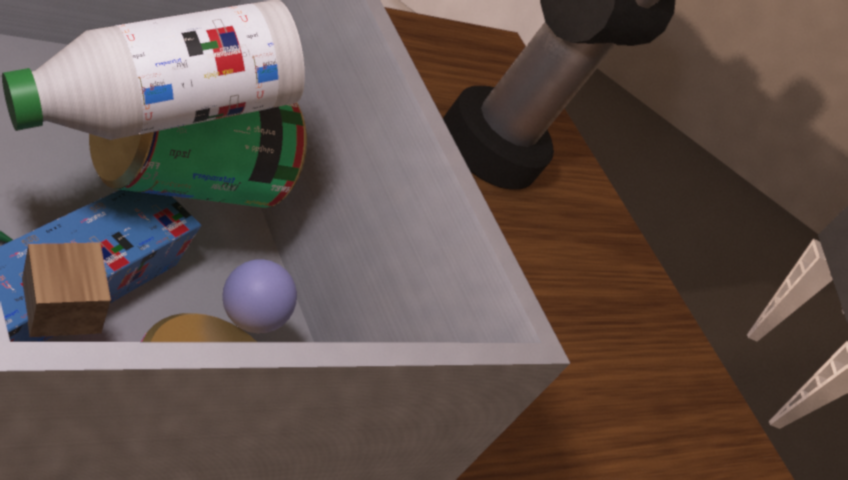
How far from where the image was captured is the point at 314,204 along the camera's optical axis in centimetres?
81.0

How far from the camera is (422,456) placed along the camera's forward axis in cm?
66.5

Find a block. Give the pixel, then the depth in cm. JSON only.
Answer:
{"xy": [65, 289], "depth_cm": 62.9}

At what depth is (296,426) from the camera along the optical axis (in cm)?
58.3

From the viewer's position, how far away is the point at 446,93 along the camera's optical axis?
109.6 cm

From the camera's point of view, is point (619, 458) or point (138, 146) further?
point (619, 458)

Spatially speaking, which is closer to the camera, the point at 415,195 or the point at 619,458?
the point at 415,195

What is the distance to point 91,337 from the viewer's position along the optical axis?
711 mm

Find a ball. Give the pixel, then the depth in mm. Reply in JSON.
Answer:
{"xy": [259, 296], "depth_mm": 709}

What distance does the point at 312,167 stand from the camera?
81.4cm

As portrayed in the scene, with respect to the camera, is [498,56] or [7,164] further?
[498,56]

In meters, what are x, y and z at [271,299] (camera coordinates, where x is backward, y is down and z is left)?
(-0.711, 0.034, 0.086)

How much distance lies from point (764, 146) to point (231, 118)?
8.843 feet

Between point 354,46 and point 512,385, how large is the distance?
0.258 metres

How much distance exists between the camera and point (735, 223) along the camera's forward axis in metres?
3.099

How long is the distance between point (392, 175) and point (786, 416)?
32.7cm

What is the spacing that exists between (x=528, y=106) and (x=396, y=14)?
0.657 ft

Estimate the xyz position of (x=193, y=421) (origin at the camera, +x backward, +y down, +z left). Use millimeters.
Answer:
(-543, 78, 99)

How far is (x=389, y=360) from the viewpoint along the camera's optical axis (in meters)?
0.573
